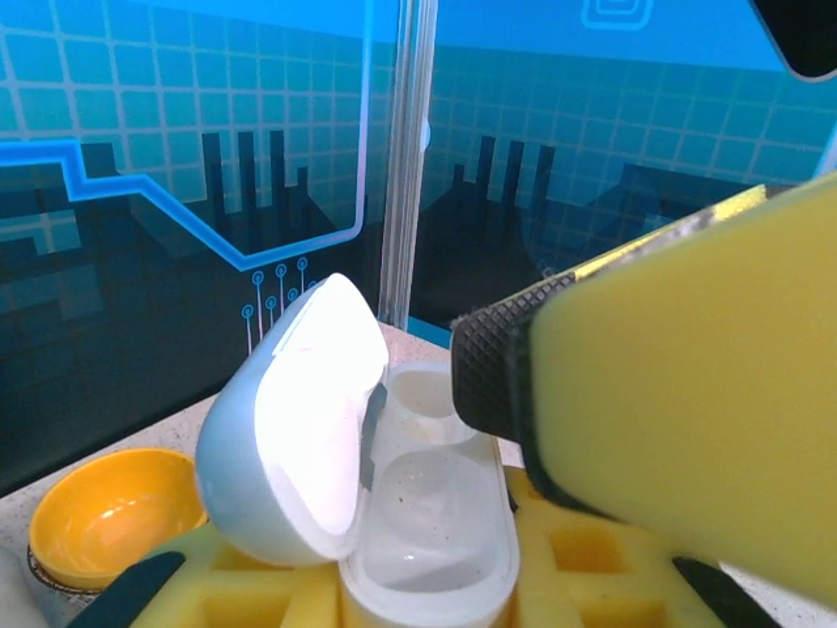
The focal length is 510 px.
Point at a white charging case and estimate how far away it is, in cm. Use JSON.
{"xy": [432, 523], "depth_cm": 6.6}
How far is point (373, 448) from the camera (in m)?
0.074
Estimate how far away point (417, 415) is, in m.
0.086
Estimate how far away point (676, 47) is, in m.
0.541
